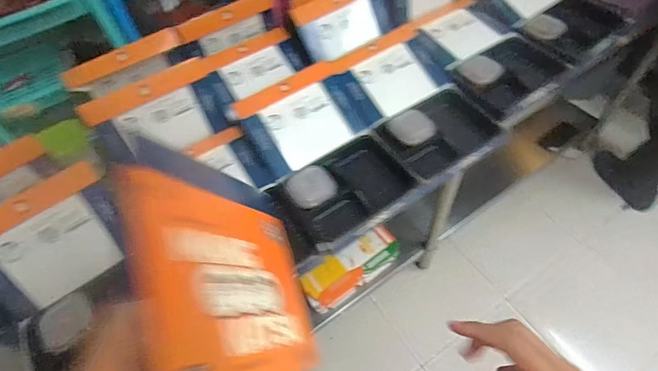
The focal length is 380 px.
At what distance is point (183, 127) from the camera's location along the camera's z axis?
0.73 metres

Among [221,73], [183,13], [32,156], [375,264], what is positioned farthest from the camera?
[375,264]

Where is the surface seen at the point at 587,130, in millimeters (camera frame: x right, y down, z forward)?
(1040, -219, 1524)

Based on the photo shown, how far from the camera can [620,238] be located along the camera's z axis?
57.52 inches

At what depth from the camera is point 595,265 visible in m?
1.49

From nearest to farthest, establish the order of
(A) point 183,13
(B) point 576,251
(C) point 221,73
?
(C) point 221,73 < (A) point 183,13 < (B) point 576,251

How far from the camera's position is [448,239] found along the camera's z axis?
1.46 metres

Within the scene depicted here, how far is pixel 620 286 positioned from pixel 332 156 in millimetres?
1401

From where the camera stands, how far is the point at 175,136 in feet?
2.40

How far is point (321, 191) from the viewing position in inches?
27.64

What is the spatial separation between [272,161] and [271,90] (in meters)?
0.14

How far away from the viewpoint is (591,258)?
149.0cm

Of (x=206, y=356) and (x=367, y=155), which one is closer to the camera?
(x=206, y=356)

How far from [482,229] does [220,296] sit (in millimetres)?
1364

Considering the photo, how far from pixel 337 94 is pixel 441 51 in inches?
10.85

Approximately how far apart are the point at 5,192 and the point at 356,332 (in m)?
1.04

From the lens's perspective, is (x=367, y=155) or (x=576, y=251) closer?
(x=367, y=155)

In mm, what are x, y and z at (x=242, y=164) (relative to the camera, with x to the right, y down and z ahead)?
(-168, -41, 734)

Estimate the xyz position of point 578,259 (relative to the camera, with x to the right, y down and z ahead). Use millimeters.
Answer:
(998, 295, 1517)

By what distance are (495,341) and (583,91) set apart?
5.088ft

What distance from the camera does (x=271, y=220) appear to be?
1.427ft

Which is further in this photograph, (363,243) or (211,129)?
(363,243)

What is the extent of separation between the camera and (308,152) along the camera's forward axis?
0.75m
